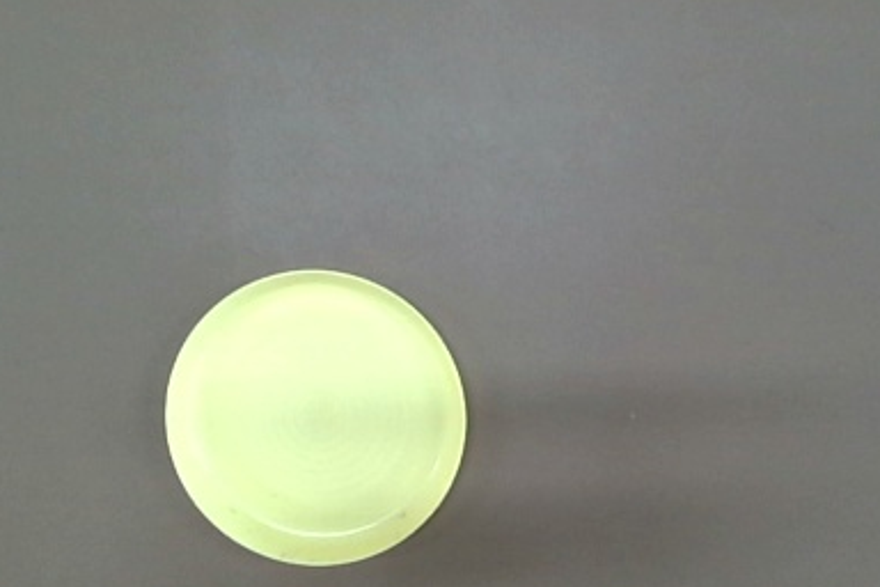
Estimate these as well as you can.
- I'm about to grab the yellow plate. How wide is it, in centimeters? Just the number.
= 18.6
